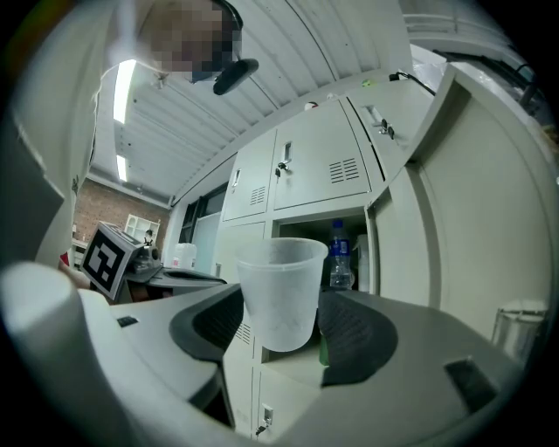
In camera coordinates, the blue label at column 339, row 247 has a depth of 36.1 cm.
The image puts the translucent plastic cup at column 281, row 292 at a depth of 6.6 cm.
Of the two, the point at column 196, row 226 and the point at column 319, row 175, the farther is the point at column 196, row 226.
The 3D distance between the translucent plastic cup at column 281, row 292 and the blue label at column 339, row 247 comes to 34.3 cm.
The camera's distance to the point at column 169, row 257 is greater than its distance to the point at column 388, row 278 by 260.3 cm.
The nearer to the camera, of the point at column 298, row 309 and the point at column 346, row 197, is the point at column 298, row 309.
